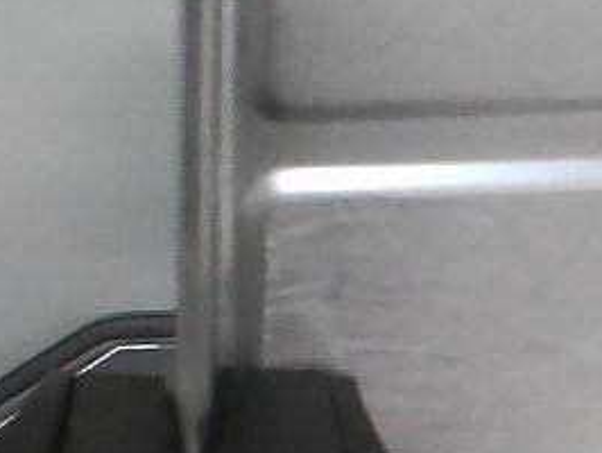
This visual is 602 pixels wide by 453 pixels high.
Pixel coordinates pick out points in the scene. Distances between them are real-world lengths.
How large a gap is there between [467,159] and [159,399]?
44 mm

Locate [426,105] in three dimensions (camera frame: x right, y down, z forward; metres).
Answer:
(0.014, -0.013, 0.125)

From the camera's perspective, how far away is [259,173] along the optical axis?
0.121 meters

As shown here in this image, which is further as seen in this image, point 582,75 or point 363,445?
point 582,75

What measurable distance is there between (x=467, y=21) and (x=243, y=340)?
0.137 ft

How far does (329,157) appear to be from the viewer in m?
0.123

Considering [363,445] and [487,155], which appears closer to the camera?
[363,445]

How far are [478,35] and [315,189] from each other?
0.024m

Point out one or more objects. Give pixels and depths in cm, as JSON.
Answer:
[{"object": "tray", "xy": [566, 286], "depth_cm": 13.6}]

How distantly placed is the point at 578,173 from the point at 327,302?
3.2 cm

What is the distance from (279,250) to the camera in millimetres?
124

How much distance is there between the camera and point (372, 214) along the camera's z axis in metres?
0.126

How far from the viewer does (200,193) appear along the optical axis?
0.115 metres

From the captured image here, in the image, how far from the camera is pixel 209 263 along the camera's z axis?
0.380 ft

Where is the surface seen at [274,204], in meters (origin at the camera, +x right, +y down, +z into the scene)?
(-0.003, -0.002, 0.123)

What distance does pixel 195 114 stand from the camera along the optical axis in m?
0.114

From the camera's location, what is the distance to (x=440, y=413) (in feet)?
0.454
